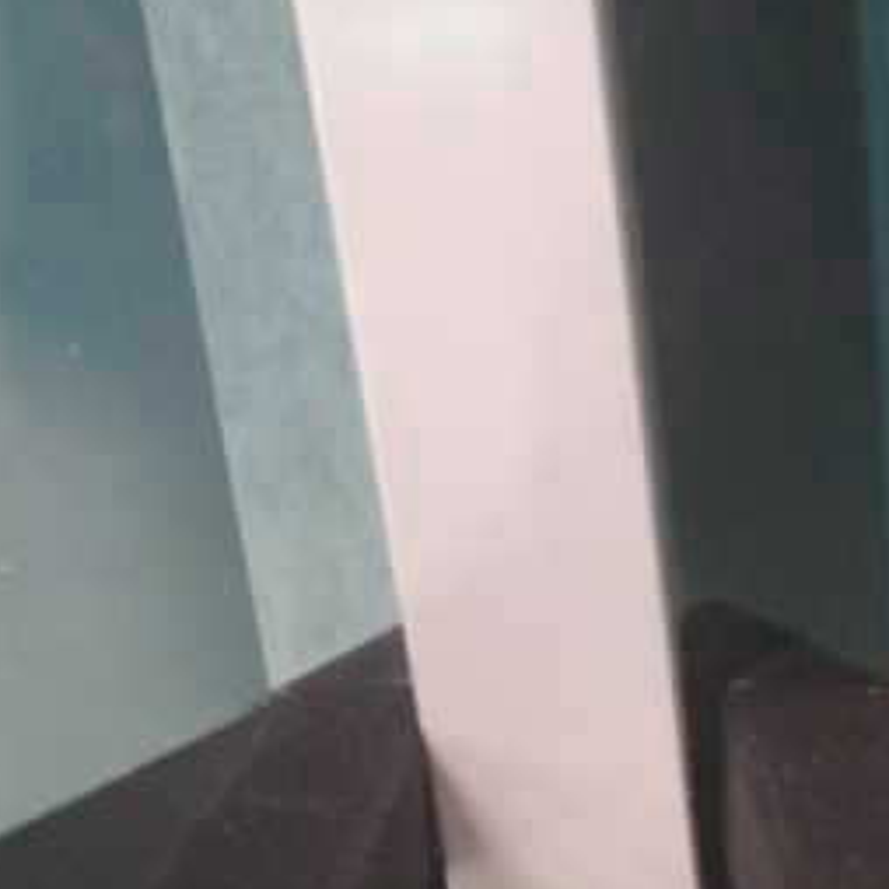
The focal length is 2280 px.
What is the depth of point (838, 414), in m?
0.15
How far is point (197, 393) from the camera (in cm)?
14.9
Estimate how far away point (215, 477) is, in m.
0.15
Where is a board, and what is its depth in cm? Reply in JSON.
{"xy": [467, 225], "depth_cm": 11.3}
